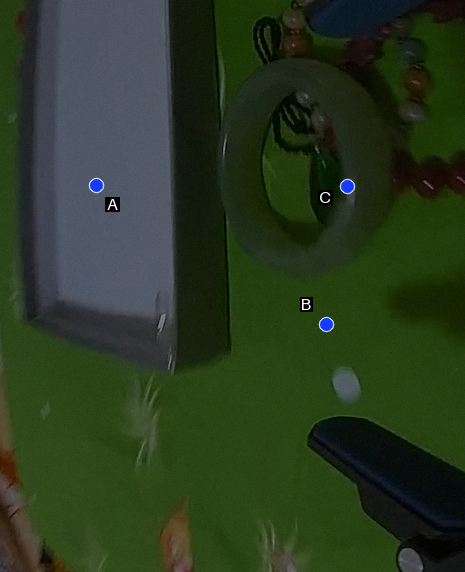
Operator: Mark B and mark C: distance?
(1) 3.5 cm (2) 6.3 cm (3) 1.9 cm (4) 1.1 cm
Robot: 2
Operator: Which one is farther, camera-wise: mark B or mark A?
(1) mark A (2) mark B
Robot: 1
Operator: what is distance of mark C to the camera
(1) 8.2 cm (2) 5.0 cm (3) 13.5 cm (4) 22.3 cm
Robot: 3
